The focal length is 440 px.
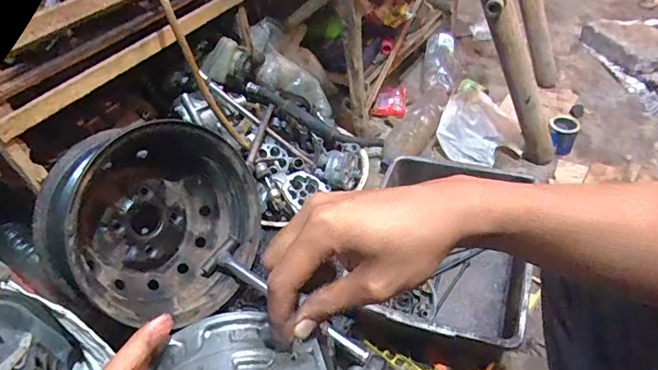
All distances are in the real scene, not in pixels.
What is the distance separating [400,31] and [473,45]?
0.451 metres

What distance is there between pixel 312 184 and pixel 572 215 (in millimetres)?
739

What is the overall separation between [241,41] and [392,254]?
0.885 m

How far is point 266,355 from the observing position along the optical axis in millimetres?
287

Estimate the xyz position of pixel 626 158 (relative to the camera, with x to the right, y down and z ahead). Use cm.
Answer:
(73.5, -6.5, 108.9)

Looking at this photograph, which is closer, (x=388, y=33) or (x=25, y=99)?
(x=25, y=99)

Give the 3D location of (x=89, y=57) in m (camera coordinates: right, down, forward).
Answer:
(-0.393, -0.209, 0.721)

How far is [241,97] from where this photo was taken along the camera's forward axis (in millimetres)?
1093

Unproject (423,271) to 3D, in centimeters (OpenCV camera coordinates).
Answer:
(5.8, 5.3, 26.9)

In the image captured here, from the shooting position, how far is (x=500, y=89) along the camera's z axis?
1.253 meters

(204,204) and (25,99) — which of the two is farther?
(204,204)

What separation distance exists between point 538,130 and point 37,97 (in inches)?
40.81

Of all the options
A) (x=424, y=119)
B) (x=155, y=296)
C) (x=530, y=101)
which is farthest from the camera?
(x=424, y=119)

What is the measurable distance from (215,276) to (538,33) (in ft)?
3.840

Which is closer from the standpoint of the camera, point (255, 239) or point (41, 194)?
point (41, 194)

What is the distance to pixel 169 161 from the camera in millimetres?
852

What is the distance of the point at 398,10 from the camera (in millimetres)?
1198

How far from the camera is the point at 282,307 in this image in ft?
0.882

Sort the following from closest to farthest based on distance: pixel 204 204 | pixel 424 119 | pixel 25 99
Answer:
pixel 25 99 < pixel 204 204 < pixel 424 119

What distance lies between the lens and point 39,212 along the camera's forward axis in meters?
0.732

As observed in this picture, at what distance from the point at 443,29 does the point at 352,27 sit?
62.8 cm

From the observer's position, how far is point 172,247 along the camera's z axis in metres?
0.871

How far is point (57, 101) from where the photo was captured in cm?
70.8
